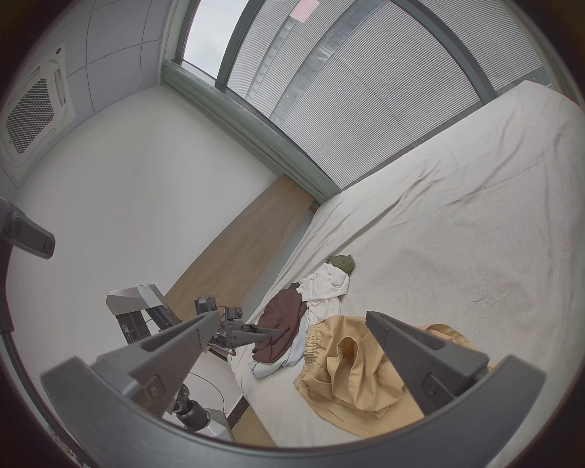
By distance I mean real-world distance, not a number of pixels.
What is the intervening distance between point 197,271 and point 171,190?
62.2 centimetres

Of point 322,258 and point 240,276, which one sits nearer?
point 322,258

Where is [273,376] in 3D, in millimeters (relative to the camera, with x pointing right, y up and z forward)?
(-60, -476, 416)

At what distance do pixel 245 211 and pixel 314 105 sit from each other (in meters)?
0.99

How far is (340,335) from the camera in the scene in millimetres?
320

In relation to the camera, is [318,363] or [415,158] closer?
[318,363]

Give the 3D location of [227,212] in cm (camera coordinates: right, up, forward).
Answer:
(-48.6, 16.5, 113.5)

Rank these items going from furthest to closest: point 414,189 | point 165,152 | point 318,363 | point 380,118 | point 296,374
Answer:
point 165,152
point 380,118
point 414,189
point 296,374
point 318,363

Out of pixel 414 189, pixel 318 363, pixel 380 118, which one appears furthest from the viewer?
pixel 380 118

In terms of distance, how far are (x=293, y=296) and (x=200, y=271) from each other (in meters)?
0.62

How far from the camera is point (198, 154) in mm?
1140

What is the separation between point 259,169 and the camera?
4.706 ft

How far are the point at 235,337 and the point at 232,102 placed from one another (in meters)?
1.65

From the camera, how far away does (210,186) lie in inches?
44.45

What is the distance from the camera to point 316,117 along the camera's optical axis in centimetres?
107.5

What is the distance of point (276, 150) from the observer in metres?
1.26

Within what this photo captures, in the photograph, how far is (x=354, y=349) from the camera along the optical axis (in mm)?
245

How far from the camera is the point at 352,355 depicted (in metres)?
0.26

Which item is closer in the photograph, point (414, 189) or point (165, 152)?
point (414, 189)

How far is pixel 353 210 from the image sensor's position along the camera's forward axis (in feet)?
2.80

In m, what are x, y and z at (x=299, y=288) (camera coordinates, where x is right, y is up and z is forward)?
(0.036, -0.238, 0.675)

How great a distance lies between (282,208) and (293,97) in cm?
93.7

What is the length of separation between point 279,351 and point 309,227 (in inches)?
38.42
